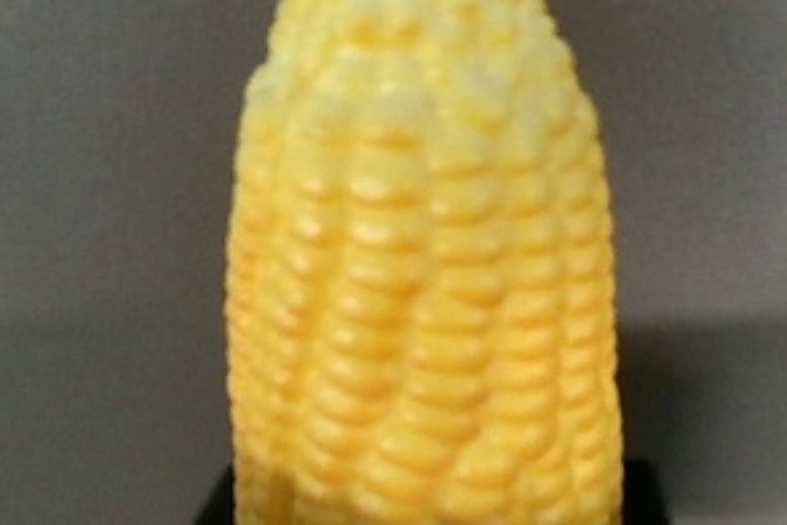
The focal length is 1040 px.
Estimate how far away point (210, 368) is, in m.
0.149
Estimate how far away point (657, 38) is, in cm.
12.9
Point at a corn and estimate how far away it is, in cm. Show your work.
Pixel: (424, 317)
Edge pixels: (228, 245), (608, 245)
Span in the image = 608 − 228 = 380 px
Real span ≈ 4.0 cm
Distance from the camera = focal length × real span / span in the image = 1040 × 4.0 / 380 = 10.9 cm
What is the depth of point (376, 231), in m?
0.099
